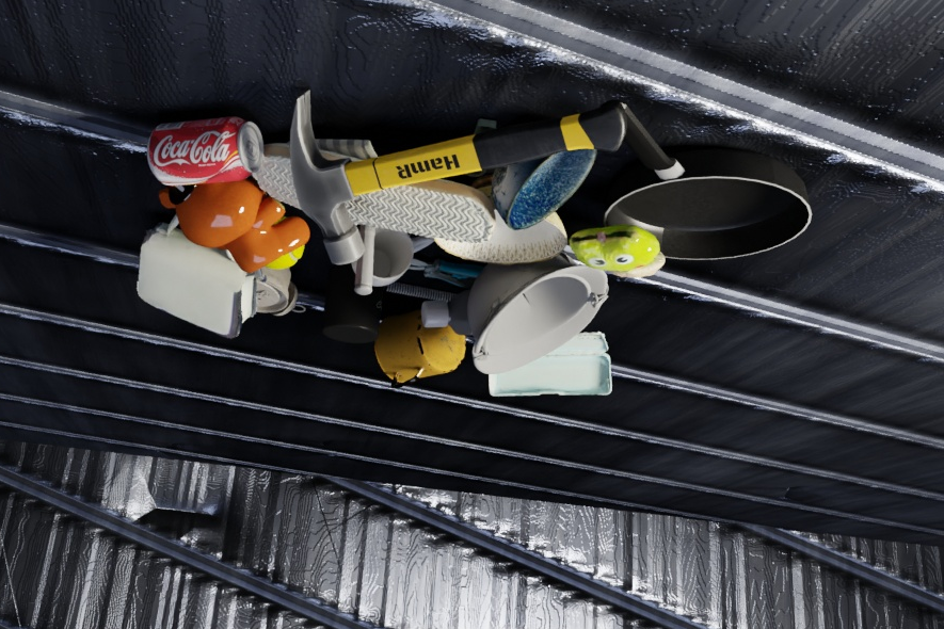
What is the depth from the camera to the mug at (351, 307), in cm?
136.0
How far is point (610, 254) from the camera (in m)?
1.030
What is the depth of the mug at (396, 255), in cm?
120.5
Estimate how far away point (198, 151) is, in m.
0.953
